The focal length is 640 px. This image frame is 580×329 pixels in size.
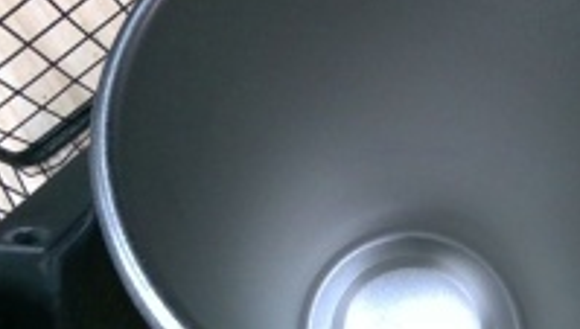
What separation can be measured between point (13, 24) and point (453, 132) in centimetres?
19.3

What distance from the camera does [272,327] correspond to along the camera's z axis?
10.7 cm

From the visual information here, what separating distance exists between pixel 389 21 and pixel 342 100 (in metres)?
0.016

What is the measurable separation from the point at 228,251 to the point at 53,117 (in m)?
0.151

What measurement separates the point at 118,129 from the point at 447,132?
0.061 meters

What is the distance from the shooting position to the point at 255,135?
98mm

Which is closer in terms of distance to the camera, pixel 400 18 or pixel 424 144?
pixel 400 18

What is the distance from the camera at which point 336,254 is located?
12.8 cm

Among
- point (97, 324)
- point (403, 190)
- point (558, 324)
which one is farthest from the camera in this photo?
point (403, 190)

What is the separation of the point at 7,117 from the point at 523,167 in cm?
18.7

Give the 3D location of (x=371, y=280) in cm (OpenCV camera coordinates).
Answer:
(1.7, 2.4, 13.1)

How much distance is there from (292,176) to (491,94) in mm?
36

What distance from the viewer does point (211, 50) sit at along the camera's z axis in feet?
0.283

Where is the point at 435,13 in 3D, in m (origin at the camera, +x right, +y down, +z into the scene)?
(0.022, -0.023, 0.093)

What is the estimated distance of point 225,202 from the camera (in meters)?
0.096

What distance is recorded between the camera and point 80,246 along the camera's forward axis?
2.80 inches

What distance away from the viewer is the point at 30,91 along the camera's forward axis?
234mm

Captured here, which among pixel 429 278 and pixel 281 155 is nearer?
pixel 281 155

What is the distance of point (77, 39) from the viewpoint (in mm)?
237

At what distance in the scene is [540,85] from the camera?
9.4cm

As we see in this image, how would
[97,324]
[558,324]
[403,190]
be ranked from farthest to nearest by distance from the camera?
[403,190] → [558,324] → [97,324]

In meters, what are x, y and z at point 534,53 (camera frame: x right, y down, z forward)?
(0.037, -0.017, 0.092)

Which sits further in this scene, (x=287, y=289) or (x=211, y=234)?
(x=287, y=289)
